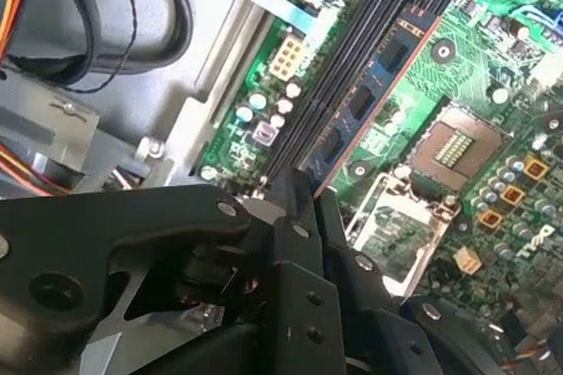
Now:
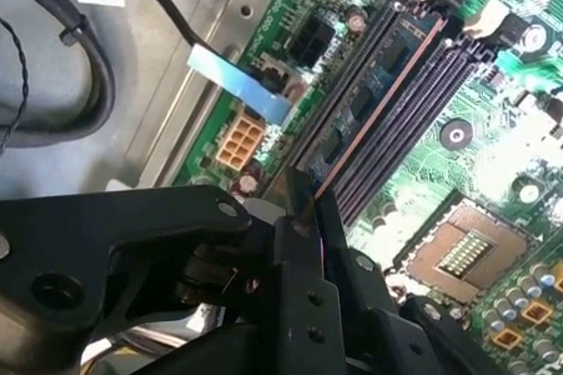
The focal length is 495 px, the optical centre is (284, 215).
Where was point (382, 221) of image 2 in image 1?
[391, 122]
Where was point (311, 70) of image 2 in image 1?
[336, 5]
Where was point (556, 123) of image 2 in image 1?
[515, 38]
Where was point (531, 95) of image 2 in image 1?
[496, 18]
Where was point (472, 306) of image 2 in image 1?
[462, 194]
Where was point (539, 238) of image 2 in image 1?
[511, 134]
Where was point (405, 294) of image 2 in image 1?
[410, 183]
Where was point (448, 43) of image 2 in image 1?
out of view
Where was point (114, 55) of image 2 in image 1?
out of view
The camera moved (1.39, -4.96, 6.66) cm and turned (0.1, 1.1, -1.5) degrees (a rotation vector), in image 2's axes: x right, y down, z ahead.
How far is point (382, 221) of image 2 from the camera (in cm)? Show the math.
Match in image 1: (391, 122)
Lens distortion: small
With the camera's turn undone = (391, 122) rotated by (-0.1, -1.1, 1.5) degrees = (383, 126)
Parallax in y = 126 - 221 = -95 px
Pixels from centre = 126 - 215 = -89 px
Depth = (focal length * move down - pixels from centre * move ahead) / parallax = (495 * (-4.96) - (-89) * 6.66) / (-95) = (-2455.2 - (-592.74)) / (-95) = -1862.46 / (-95) = 19.6 cm
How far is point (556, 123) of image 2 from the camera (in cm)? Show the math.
Match in image 1: (515, 38)
Lens distortion: small
With the camera's turn undone = (515, 38) rotated by (-0.1, -1.1, 1.5) degrees = (508, 46)
Parallax in y = 46 - 123 = -77 px
Pixels from centre = 46 - 215 = -169 px
Depth = (focal length * move down - pixels from centre * move ahead) / parallax = (495 * (-4.96) - (-169) * 6.66) / (-77) = (-2455.2 - (-1125.54)) / (-77) = -1329.66 / (-77) = 17.3 cm
